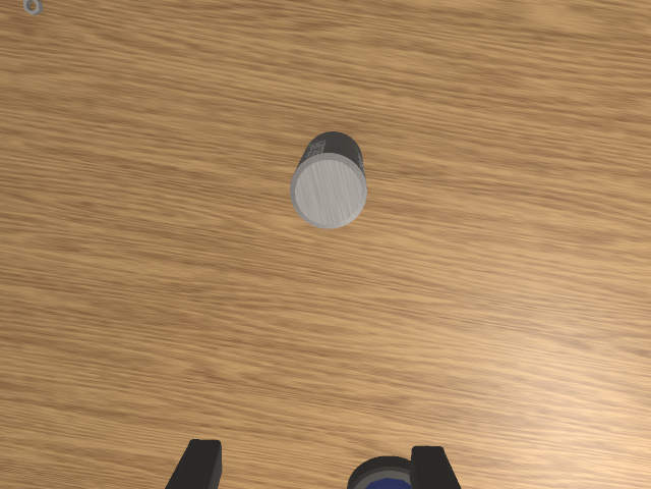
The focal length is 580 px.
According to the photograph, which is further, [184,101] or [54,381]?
[54,381]

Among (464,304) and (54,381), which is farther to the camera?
(54,381)

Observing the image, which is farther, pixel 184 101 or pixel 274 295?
pixel 274 295

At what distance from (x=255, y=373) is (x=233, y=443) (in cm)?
8.9

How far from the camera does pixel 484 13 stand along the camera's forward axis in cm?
47.6

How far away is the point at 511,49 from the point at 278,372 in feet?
1.22

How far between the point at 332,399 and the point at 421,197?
0.749ft

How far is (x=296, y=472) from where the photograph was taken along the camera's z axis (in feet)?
2.04

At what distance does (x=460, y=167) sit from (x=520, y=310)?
0.15m

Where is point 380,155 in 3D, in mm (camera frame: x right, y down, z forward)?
(50, -80, 515)

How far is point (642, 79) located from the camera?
19.18 inches

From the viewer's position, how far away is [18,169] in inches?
20.91

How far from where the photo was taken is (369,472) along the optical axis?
23.43 inches

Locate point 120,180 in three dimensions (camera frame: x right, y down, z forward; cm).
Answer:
(-18.9, -5.9, 53.1)

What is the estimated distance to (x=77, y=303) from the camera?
0.57m

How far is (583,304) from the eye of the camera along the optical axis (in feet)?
1.80

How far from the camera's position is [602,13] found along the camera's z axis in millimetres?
473
